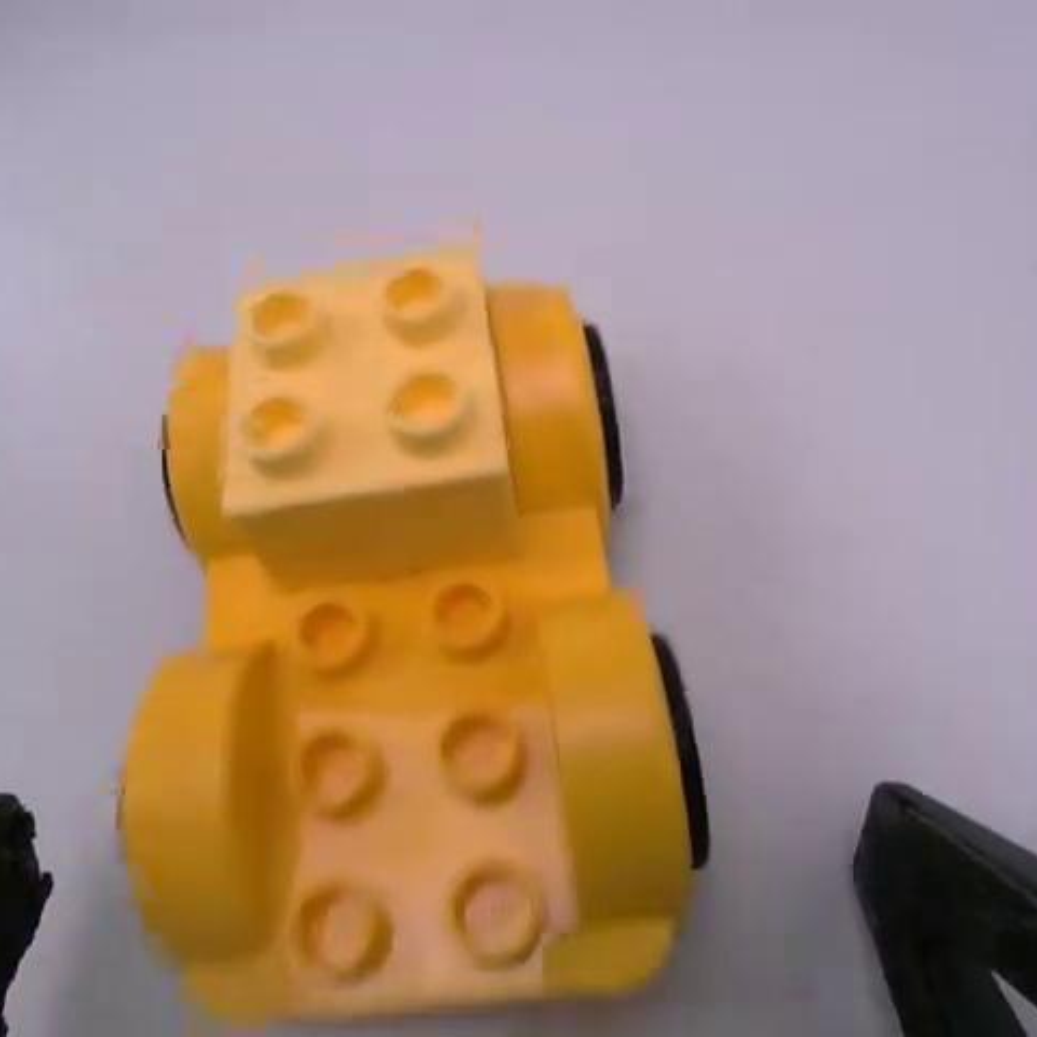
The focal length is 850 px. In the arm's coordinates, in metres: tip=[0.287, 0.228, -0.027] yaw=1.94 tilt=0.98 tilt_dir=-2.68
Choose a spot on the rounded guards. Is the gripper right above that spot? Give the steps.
Rounded guards: pixel (614, 757)
Spot straight below the gripper: (447, 839)
Offset right in the picture: about 0.018 m
Offset up in the picture: about 0.003 m
Picture right, in the arm's axes = (cos(yaw), sin(yaw)) = (cos(1.94), sin(1.94)) = (-0.361, 0.933)
Picture up, in the arm's axes = (-sin(yaw), cos(yaw)) = (-0.933, -0.361)
Move = offset right * picture right + offset up * picture up = 0.018 * (-0.361, 0.933) + 0.003 * (-0.933, -0.361) = (-0.009, 0.016) m
New position = tip + move = (0.287, 0.228) + (-0.009, 0.016) = (0.278, 0.244) m
Length of the move = sqrt((-0.009)^2 + 0.016^2) = 0.018 m
Lined up (within 0.02 m)? 0.018 < 0.02, so yes
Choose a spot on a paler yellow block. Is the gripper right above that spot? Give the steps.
Paler yellow block: pixel (374, 411)
Spot straight below the gripper: (447, 839)
Offset right in the picture: about -0.003 m
Offset up in the picture: about 0.039 m
Picture right, in the arm's axes = (cos(yaw), sin(yaw)) = (cos(1.94), sin(1.94)) = (-0.361, 0.933)
Picture up, in the arm's axes = (-sin(yaw), cos(yaw)) = (-0.933, -0.361)
Move = offset right * picture right + offset up * picture up = -0.003 * (-0.361, 0.933) + 0.039 * (-0.933, -0.361) = (-0.035, -0.017) m
New position = tip + move = (0.287, 0.228) + (-0.035, -0.017) = (0.252, 0.211) m
Length of the move = sqrt((-0.035)^2 + (-0.017)^2) = 0.039 m
Lined up (within 0.02 m)? 0.039 >= 0.02, so no
